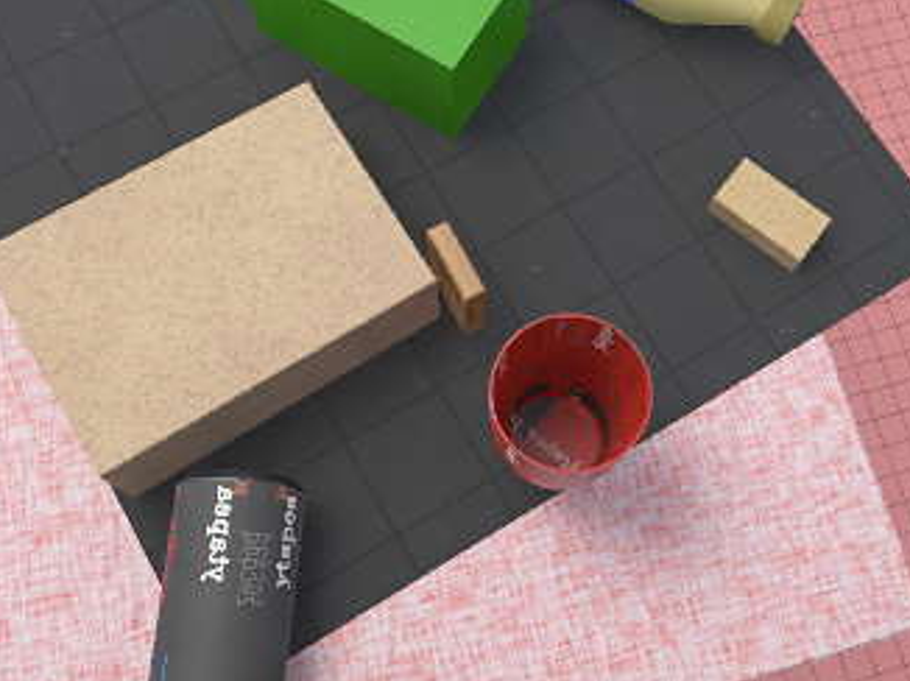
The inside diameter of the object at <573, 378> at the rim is 0.06 m.
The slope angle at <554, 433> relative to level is 0 degrees.
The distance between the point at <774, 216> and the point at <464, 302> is 0.16 m.
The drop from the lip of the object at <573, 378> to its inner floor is 0.09 m.
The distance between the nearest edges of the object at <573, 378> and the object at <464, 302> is 0.03 m.
